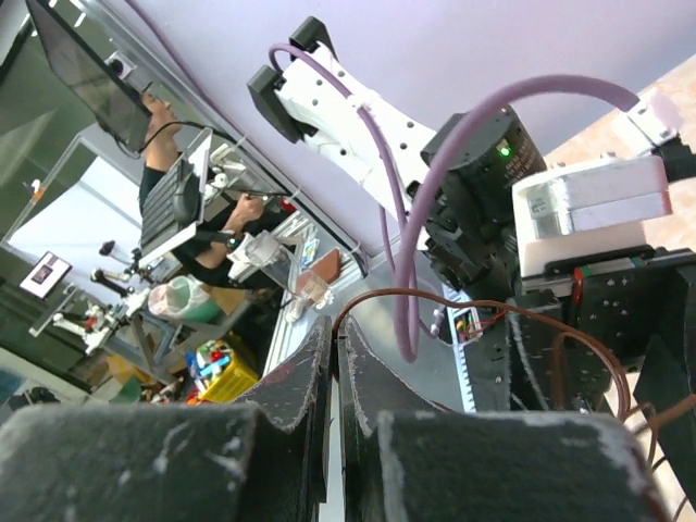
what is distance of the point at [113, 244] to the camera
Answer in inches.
The point at [113, 244] is at a depth of 135.5 in.

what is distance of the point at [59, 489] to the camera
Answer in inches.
The point at [59, 489] is at a depth of 1.2 in.

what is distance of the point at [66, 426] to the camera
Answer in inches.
The point at [66, 426] is at a depth of 1.3 in.

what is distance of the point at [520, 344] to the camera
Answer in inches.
The point at [520, 344] is at a depth of 7.8 in.

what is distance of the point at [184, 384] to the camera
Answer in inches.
The point at [184, 384] is at a depth of 137.6 in.

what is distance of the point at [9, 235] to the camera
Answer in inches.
The point at [9, 235] is at a depth of 133.1 in.

